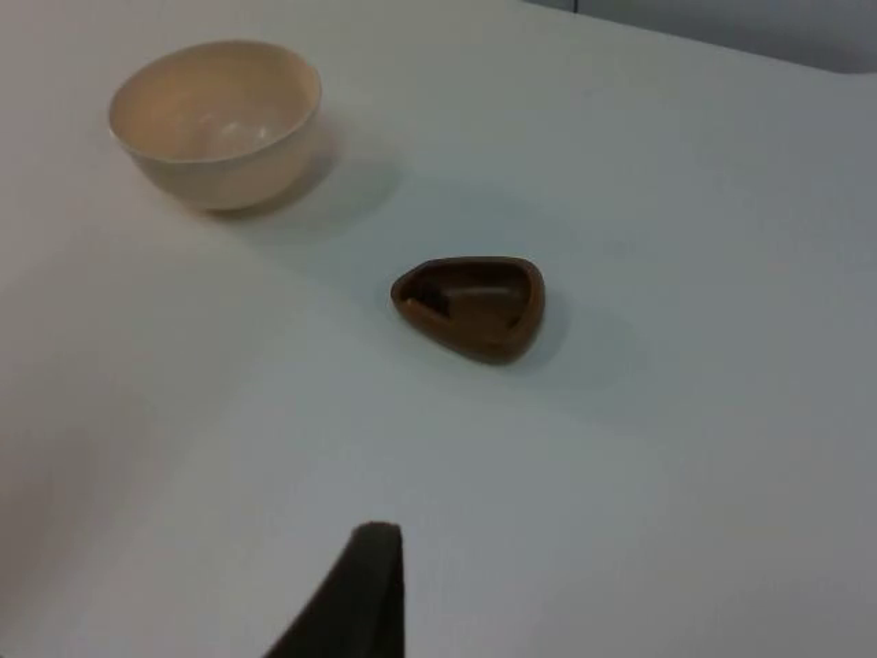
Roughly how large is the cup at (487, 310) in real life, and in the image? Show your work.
Actual span ≈ 9.0 cm
Edge pixels: (396, 310), (543, 310)
Apparent span = 543 - 396 = 147 px
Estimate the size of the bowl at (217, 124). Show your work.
Actual span ≈ 13.9 cm
Edge pixels: (110, 126), (319, 126)
Apparent span = 319 - 110 = 209 px
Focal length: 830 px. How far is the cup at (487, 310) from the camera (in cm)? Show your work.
Distance from the camera = focal length · actual span / apparent span = 830 · 9.0 / 147 = 50.8 cm
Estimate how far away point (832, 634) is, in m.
0.383
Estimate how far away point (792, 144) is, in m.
0.620
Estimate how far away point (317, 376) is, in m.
0.499
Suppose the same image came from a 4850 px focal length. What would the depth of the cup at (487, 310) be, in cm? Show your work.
Distance from the camera = focal length · actual span / apparent span = 4850 · 9.0 / 147 = 296.9 cm
